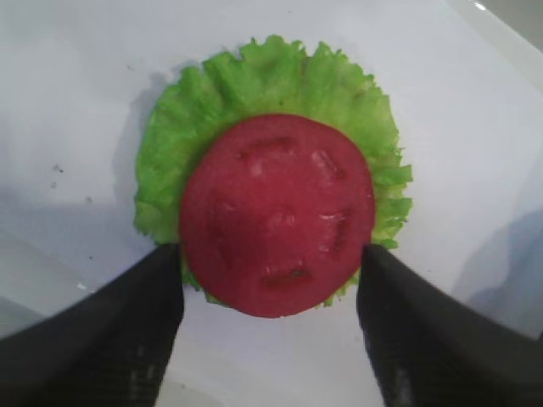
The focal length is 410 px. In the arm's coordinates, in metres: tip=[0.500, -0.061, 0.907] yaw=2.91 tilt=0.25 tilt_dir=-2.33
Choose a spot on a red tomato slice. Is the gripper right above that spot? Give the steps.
Red tomato slice: at (276, 216)
Spot straight below the gripper: (260, 241)
Error right in the picture ≈ 0.006 m
Error up in the picture ≈ 0.010 m
Picture right, in the arm's axes = (cos(yaw), sin(yaw)) = (cos(2.91), sin(2.91)) = (-0.973, 0.230)
Picture up, in the arm's axes = (-sin(yaw), cos(yaw)) = (-0.230, -0.973)
Move = error right × picture right + error up × picture up = 0.006 × (-0.973, 0.230) + 0.010 × (-0.230, -0.973) = (-0.008, -0.008) m
Goal = tip + move = (0.500, -0.061) + (-0.008, -0.008) = (0.492, -0.069) m
Distance to move = √((-0.008)² + (-0.008)²) = 0.011 m
Lined up (within 0.02 m)? 0.011 < 0.02, so yes
